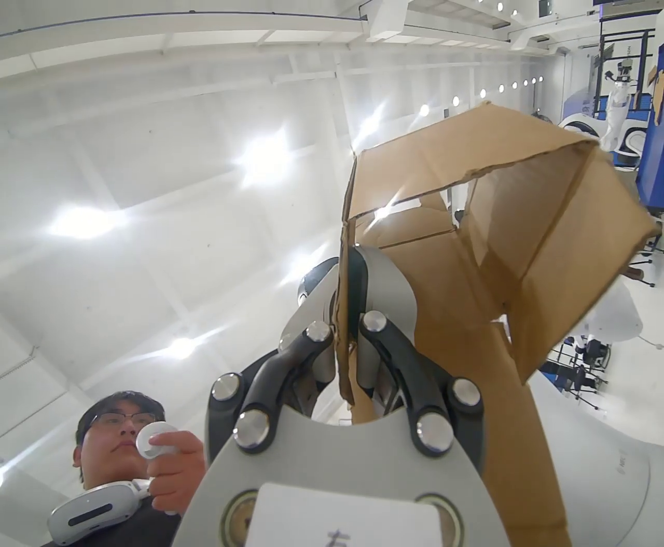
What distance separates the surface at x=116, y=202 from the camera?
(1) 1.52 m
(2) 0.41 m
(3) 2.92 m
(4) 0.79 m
3
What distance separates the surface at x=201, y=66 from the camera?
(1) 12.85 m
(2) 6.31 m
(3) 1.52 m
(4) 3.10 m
4
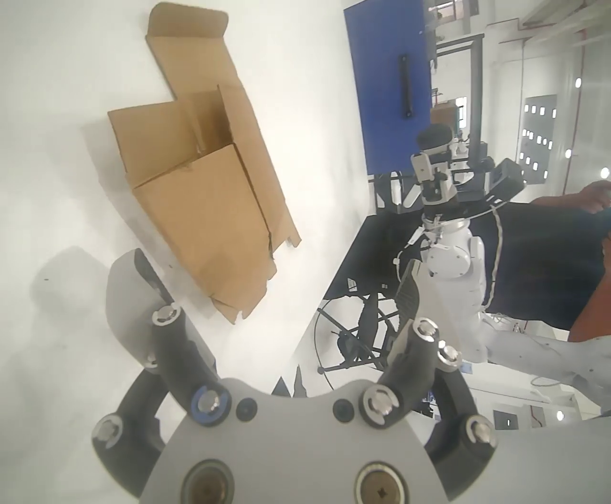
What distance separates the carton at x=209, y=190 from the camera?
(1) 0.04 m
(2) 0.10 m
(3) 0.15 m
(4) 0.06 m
3
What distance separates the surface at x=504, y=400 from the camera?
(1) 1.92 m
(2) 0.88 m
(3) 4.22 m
3
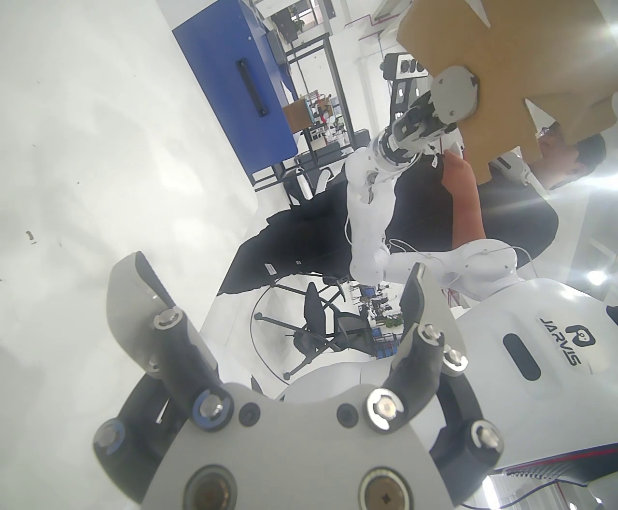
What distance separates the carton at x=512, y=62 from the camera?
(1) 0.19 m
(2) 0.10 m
1
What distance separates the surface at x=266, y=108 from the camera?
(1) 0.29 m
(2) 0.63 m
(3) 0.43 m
2
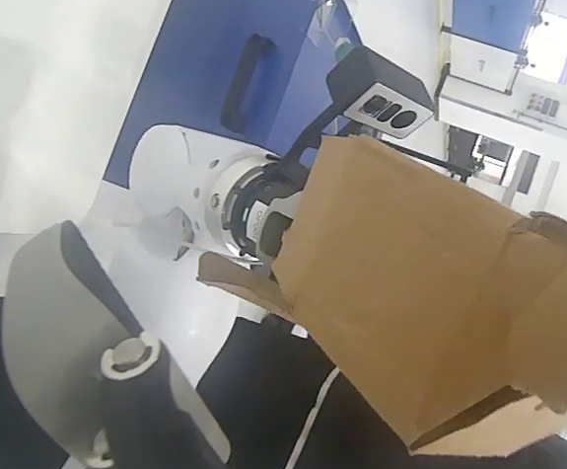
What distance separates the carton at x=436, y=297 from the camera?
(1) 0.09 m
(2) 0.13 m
2
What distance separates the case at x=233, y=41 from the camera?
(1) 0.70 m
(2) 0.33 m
1
